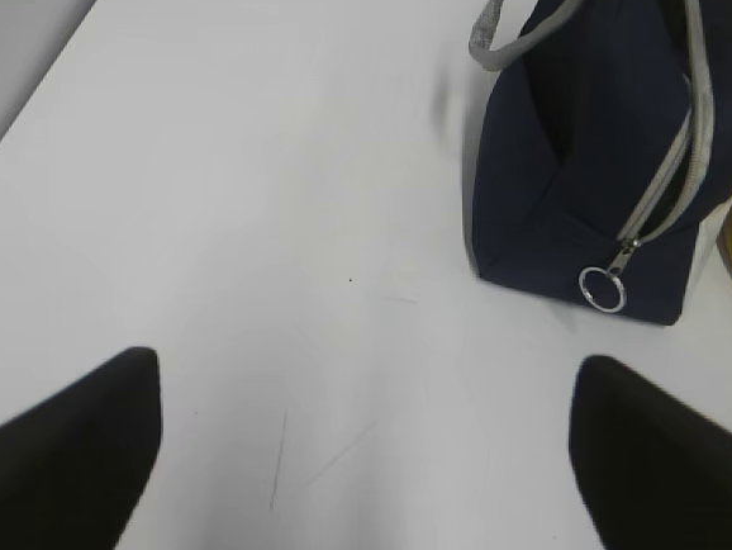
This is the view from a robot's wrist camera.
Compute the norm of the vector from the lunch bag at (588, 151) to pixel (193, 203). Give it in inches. Close to 11.1 in.
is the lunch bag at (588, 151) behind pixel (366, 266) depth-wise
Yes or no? No
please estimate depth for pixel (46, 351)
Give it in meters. It's 0.386 m away.
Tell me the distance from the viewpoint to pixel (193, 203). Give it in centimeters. 46.4 cm from the camera.
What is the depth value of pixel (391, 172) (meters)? Its depth is about 0.496 m.
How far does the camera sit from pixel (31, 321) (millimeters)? Roughly 397 mm from the viewpoint.
